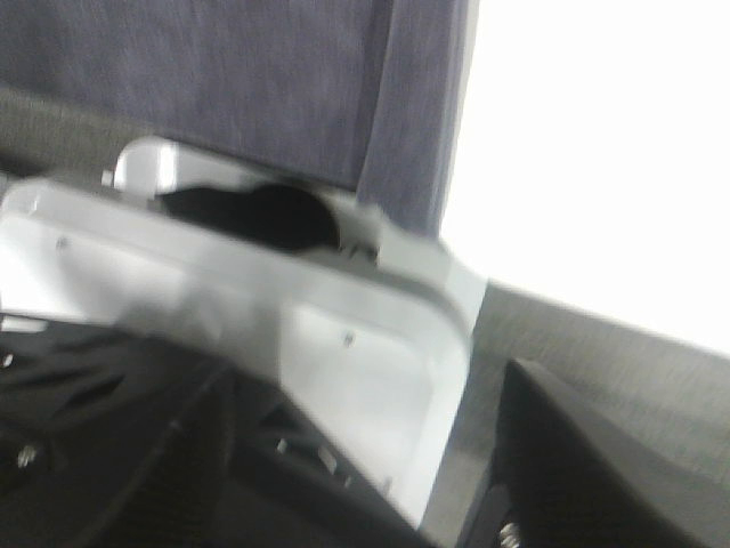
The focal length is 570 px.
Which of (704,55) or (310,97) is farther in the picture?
(310,97)

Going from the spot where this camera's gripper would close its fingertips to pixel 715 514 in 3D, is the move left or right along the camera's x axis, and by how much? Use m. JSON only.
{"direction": "right", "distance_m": 0.041}

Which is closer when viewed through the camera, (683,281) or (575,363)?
(683,281)

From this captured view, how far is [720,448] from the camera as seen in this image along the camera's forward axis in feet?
3.455

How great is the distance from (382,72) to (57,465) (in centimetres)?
16.2

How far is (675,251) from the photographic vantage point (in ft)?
0.722

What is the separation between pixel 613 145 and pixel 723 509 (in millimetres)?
165

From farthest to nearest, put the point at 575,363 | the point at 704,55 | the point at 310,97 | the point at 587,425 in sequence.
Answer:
the point at 575,363 → the point at 310,97 → the point at 704,55 → the point at 587,425

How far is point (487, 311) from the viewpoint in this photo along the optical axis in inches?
41.71

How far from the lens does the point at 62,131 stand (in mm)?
1192

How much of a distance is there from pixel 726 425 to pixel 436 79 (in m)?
1.099

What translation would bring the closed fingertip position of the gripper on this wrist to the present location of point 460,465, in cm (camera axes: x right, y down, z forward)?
(20.0, 41.4, 109.1)

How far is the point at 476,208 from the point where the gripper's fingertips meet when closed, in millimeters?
132

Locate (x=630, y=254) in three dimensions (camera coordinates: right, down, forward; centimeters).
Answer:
(10.4, 0.0, 22.5)

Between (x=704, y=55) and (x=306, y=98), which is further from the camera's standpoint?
(x=306, y=98)

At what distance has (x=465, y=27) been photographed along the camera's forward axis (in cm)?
20.2

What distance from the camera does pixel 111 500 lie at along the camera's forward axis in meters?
0.069

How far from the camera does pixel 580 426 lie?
3.54 inches

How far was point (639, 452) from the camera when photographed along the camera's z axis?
0.083 meters

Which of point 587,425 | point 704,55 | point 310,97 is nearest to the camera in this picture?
point 587,425

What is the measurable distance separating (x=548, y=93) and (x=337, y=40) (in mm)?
81

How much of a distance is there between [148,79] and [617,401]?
1.050m

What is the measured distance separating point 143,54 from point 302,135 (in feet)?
0.253

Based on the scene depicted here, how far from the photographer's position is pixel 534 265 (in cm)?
23.8

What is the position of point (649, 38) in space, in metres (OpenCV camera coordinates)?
(0.094, -0.072, 0.191)

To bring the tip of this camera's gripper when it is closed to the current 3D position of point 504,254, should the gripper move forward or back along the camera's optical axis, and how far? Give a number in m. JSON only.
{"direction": "forward", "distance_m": 0.119}

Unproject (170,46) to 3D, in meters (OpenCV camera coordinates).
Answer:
(-0.081, -0.086, 0.239)
